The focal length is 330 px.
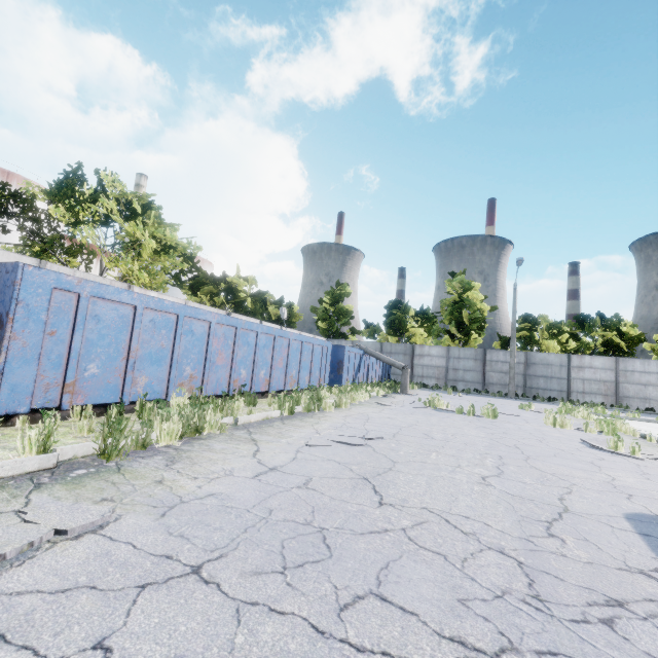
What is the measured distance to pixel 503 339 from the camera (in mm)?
30656

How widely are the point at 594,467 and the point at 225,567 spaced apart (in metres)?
6.33

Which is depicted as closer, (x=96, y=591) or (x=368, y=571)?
(x=96, y=591)

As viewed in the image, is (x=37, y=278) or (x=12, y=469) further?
(x=37, y=278)

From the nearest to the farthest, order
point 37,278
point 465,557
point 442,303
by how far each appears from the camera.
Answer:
point 465,557
point 37,278
point 442,303

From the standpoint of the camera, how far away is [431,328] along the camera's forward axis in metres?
35.1

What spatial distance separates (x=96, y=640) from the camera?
58.1 inches

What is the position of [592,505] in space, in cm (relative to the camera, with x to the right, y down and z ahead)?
(302, 202, 377)

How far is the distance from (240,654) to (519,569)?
1.98 m

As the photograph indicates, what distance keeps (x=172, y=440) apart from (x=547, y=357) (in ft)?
93.4

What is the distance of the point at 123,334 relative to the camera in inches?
238

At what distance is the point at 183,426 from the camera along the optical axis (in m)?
4.92

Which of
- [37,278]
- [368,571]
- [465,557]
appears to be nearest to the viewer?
[368,571]

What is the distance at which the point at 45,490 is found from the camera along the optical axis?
2852 millimetres

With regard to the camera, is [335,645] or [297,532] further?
[297,532]

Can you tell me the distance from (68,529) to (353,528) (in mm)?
2031

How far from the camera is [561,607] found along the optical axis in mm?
1987

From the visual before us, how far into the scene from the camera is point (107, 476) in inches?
129

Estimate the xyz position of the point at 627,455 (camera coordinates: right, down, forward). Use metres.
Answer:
(6.13, 2.61, 6.75)

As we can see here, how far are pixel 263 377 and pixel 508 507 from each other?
7895 millimetres

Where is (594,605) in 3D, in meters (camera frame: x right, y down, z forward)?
(1.64, 1.71, 2.04)

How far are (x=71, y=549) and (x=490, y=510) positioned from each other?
3542mm

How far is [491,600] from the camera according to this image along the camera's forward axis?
6.51ft
